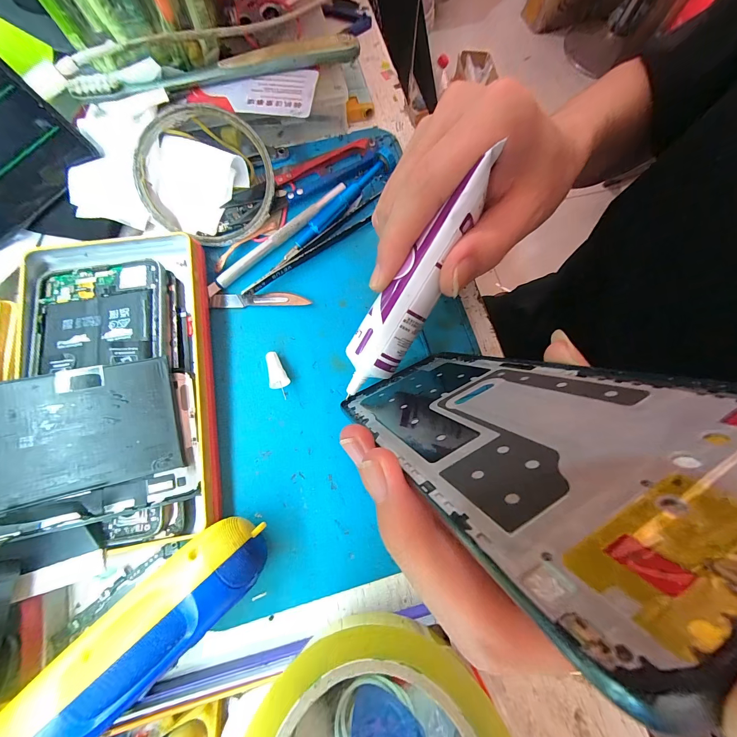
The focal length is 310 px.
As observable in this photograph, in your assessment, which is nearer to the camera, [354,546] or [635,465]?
[635,465]

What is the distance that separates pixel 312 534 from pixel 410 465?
0.109 metres

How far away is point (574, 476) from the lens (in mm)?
66

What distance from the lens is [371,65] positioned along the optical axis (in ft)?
0.863

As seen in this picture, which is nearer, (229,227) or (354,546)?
(354,546)

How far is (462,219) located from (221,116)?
0.585ft

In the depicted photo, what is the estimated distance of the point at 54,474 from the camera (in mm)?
145

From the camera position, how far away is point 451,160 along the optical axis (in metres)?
0.127

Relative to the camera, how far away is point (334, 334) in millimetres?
201

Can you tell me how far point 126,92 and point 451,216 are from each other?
23.2 cm

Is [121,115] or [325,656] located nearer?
[325,656]

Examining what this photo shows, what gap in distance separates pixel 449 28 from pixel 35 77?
85.88 inches

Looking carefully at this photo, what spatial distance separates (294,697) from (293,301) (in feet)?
0.617

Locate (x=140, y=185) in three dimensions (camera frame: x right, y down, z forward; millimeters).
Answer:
(-145, -117, 199)

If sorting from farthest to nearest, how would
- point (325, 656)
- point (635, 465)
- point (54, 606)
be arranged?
1. point (54, 606)
2. point (325, 656)
3. point (635, 465)

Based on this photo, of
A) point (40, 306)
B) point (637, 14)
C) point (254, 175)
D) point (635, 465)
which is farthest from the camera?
point (637, 14)

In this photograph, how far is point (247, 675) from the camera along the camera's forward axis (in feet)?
0.476

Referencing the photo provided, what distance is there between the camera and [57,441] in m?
0.148

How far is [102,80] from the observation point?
7.53 inches

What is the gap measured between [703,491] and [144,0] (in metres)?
0.315

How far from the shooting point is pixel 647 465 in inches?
2.42

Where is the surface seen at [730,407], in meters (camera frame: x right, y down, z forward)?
(0.078, 0.008, 0.067)

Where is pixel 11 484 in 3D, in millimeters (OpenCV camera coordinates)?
(-160, 52, 140)
